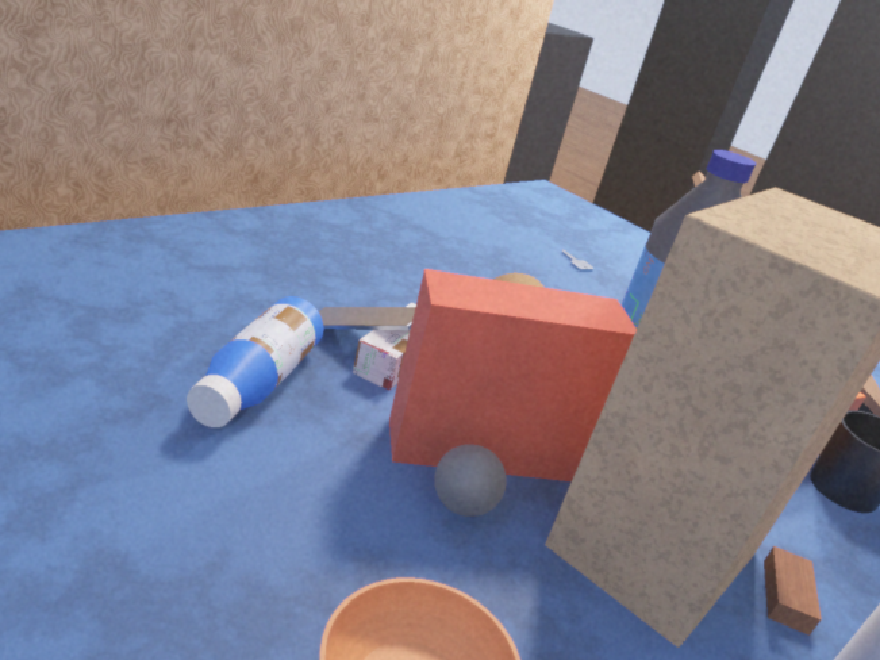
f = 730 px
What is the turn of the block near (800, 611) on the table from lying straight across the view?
71 deg.
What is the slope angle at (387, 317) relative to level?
24 deg.
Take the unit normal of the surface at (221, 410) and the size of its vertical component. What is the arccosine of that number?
90 deg.
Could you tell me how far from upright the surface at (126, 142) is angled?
0 deg.
